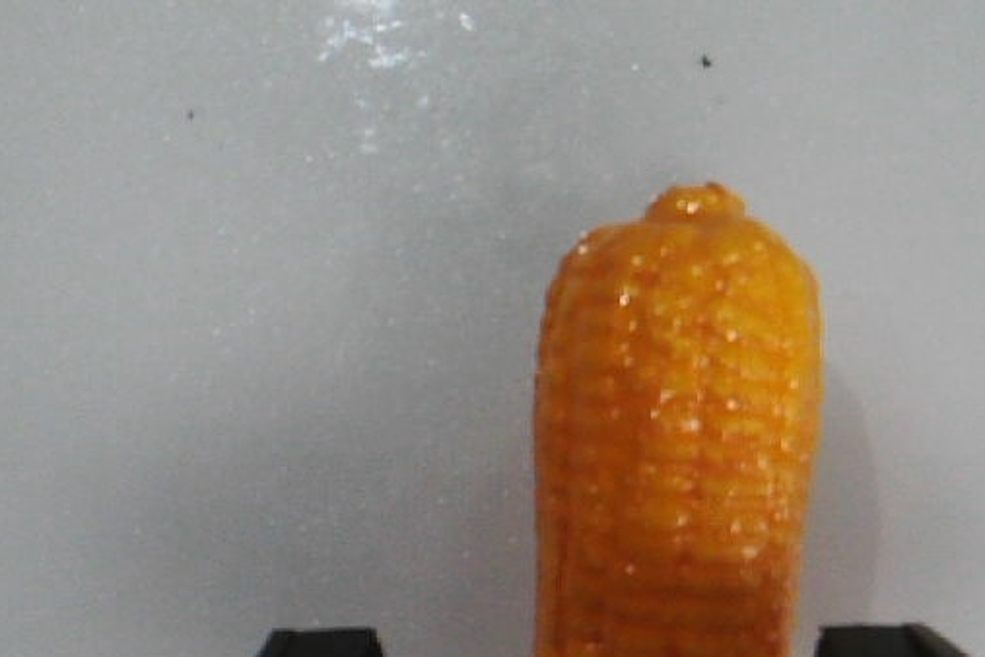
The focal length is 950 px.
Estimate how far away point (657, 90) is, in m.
0.18
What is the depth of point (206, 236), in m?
0.18
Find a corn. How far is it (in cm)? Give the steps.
Position in the image: (680, 339)
Edge pixels: (540, 557), (800, 562)
Size in the image = sqrt((800 - 540)**2 + (562 - 557)**2) = 260 px
Actual size ~ 3.7 cm
Depth = focal length * actual size / size in the image = 950 * 3.7 / 260 = 13.5 cm
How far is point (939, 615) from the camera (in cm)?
17.0
